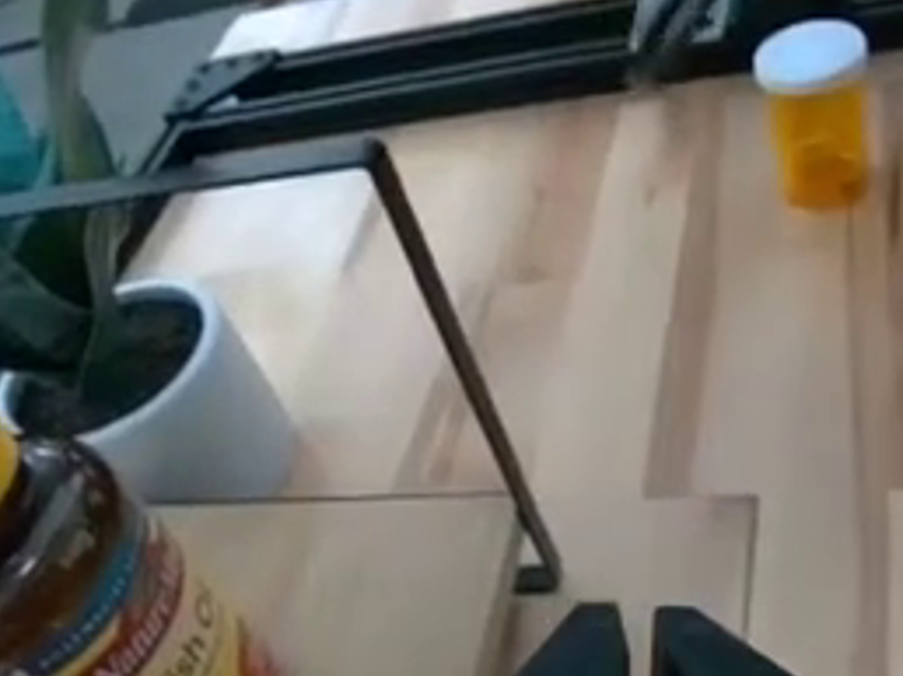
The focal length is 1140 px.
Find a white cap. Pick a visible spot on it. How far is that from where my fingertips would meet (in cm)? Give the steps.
Where the fingertips would meet: at (640, 654), depth ≈ 11.0 cm
White cap: at (810, 57), depth ≈ 45.9 cm
Forward = object depth - fingertip depth = 45.9 - 11.0 = 34.9 cm
Right of the fingertips ≈ 10.1 cm
Down from the fingertips ≈ -18.0 cm
Distance = sqrt(forward^2 + right^2 + down^2) = sqrt(34.9^2 + 10.1^2 + (-18.0)^2) = 40.5 cm
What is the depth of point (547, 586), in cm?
40.1
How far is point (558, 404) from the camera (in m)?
0.463
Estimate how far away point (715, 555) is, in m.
0.392
